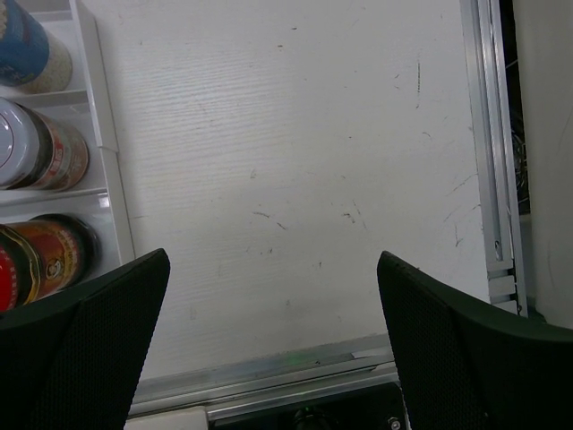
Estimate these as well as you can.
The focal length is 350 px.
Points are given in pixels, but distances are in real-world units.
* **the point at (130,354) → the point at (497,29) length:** 45.4 cm
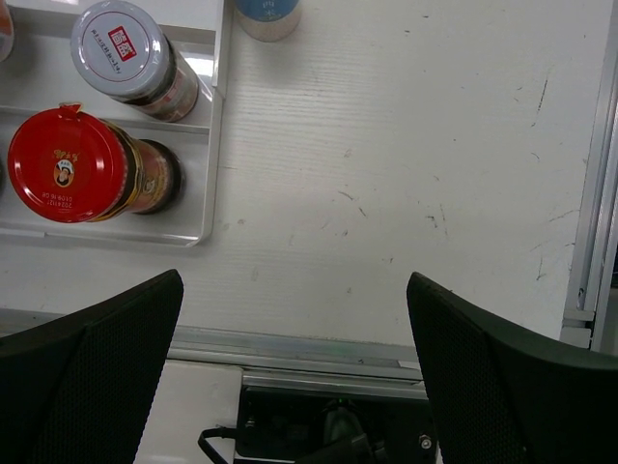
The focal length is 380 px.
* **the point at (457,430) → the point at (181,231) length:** 30.8 cm
